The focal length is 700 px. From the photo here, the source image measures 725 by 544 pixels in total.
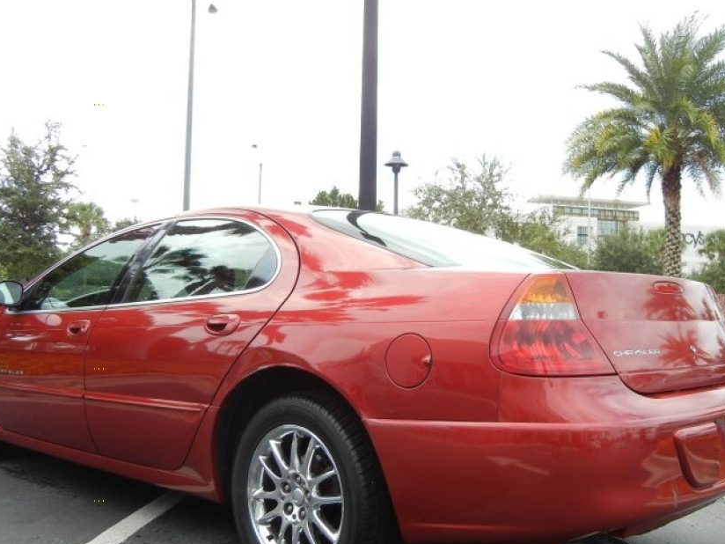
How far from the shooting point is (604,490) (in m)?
2.03

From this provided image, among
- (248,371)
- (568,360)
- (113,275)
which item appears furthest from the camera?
(113,275)

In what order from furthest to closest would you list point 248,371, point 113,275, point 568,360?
point 113,275
point 248,371
point 568,360

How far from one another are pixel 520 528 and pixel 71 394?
240cm

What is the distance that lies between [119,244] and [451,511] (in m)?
2.45

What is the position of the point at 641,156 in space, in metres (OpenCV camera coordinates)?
(8.08, -3.34, 20.03)

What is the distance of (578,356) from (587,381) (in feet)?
0.27

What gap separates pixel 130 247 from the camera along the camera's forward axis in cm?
370

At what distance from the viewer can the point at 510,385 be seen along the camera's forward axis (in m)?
2.14

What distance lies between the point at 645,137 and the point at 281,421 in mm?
19312

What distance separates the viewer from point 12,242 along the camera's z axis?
18.7 meters

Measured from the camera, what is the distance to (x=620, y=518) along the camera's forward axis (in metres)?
2.04

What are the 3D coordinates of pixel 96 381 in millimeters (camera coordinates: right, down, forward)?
(-1281, 528, 3370)

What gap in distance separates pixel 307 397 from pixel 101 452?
1415mm

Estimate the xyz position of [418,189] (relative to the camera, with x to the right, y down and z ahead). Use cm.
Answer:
(245, -360, 3046)

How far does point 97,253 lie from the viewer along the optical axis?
395cm

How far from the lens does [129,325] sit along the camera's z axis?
329cm

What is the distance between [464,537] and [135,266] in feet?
7.16

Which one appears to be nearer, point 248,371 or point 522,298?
point 522,298

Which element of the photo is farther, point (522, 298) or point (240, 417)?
point (240, 417)

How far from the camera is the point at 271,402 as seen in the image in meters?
2.69

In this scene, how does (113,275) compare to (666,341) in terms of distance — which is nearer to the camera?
(666,341)

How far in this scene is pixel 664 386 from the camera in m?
2.30
